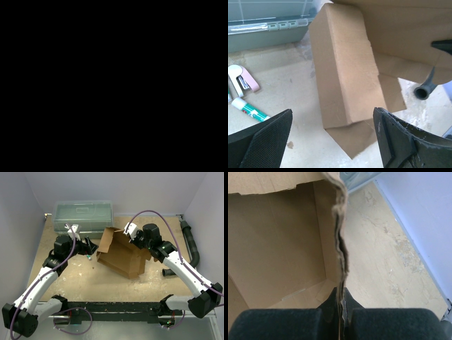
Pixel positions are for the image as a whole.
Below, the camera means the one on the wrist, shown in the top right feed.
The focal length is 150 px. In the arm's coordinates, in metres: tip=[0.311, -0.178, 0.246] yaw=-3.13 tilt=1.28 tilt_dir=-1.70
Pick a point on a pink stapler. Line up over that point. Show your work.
Pink stapler: pixel (243, 80)
Where the gripper would land: (295, 132)
Offset right in the image ≈ -0.123 m
Offset up in the image ≈ 0.094 m
Image right, in the arm's axes = (cos(yaw), sin(yaw)) = (cos(-3.13), sin(-3.13)) = (-1.000, -0.012)
Image up, in the arm's axes = (-sin(yaw), cos(yaw)) = (0.012, -1.000)
Move = offset right · image right + offset up · image up = -0.123 · (-1.000, -0.012) + 0.094 · (0.012, -1.000) = (0.124, -0.093) m
New position = tip + move = (0.311, -0.178) + (0.124, -0.093) = (0.435, -0.271) m
Length of the move = √(0.124² + (-0.093)²) = 0.155 m
Lined up to begin with (within 0.02 m)? 0.155 ≥ 0.02, so no
